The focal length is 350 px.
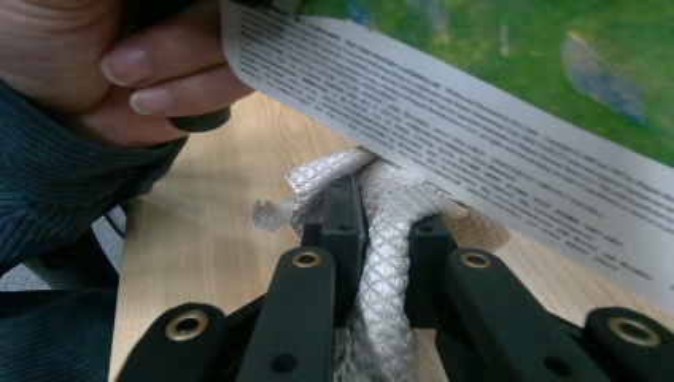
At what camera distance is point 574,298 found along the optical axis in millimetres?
174

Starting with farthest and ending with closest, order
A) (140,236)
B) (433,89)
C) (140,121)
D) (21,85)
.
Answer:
(140,236), (140,121), (21,85), (433,89)

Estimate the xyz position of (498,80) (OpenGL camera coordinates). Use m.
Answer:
(0.030, 0.020, -0.064)

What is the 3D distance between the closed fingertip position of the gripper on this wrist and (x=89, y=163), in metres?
0.095

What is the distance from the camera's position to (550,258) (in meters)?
0.189

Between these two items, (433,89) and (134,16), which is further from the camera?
(134,16)

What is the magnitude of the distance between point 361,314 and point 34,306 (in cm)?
28.0

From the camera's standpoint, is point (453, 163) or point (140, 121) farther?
point (140, 121)

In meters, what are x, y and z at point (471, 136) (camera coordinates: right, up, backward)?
(0.028, 0.011, -0.073)

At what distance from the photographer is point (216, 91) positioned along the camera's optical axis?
0.103 m

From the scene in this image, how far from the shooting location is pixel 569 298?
6.85 inches

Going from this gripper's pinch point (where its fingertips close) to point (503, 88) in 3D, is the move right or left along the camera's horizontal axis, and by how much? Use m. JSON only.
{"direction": "right", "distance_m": 0.022}

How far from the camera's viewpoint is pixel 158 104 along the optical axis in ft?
0.335

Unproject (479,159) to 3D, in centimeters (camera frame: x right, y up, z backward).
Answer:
(3.1, 0.7, -7.5)

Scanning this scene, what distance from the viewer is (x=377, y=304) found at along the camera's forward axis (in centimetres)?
7.6

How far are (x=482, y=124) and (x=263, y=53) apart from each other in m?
0.054

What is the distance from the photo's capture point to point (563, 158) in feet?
0.216

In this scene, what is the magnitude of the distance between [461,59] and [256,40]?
0.048 meters

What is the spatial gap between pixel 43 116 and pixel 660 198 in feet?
0.490

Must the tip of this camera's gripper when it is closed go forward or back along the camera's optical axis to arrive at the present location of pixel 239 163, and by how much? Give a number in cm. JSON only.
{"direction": "forward", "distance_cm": 13.7}

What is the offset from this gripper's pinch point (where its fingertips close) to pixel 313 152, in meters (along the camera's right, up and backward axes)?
(-0.025, 0.035, -0.141)

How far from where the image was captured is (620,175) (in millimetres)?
63

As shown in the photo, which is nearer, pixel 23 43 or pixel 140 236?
pixel 23 43

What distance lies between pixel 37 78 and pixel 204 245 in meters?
0.130

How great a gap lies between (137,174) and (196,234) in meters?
0.073

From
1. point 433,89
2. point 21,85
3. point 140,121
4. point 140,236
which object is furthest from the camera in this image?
point 140,236

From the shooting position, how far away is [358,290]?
0.080 m
